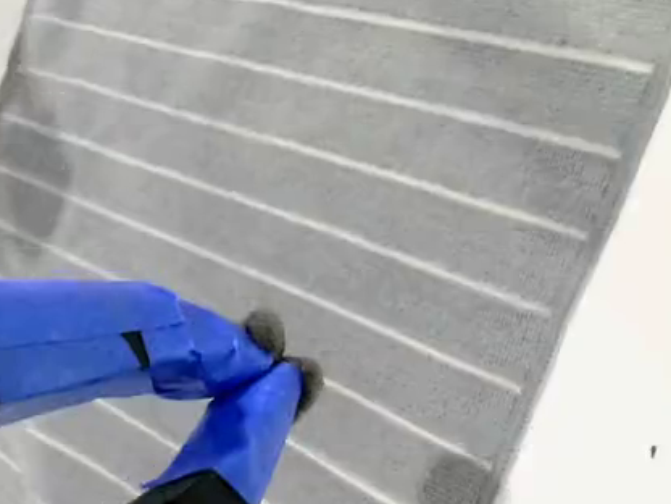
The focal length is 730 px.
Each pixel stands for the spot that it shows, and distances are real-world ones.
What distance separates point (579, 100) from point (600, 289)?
59 millimetres

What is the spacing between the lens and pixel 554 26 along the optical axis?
238 millimetres

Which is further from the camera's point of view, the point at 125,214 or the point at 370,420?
the point at 125,214

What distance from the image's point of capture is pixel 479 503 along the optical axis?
218 mm

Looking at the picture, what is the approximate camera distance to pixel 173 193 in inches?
11.78

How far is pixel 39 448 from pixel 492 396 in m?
0.196

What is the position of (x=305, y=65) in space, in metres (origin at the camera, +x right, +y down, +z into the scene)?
(-0.011, -0.070, 0.280)

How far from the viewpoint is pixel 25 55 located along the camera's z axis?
1.180ft

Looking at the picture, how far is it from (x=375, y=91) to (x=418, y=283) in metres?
0.072

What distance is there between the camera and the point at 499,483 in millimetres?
217

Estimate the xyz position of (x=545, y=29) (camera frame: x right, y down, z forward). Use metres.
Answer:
(0.068, -0.071, 0.239)

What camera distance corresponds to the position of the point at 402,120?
10.11 inches

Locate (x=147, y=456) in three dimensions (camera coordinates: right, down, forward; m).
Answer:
(-0.072, 0.079, 0.277)

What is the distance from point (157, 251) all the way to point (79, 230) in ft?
0.152

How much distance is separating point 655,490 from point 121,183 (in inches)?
9.21

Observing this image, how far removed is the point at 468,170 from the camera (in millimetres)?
242

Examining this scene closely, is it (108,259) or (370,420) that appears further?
(108,259)

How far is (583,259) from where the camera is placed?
0.218 m

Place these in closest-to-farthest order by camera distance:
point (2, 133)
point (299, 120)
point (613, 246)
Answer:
point (613, 246) → point (299, 120) → point (2, 133)

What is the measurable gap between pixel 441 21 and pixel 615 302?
114 millimetres

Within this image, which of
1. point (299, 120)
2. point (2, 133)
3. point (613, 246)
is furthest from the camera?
point (2, 133)

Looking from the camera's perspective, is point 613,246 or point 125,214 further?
point 125,214

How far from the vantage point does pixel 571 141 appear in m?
0.227
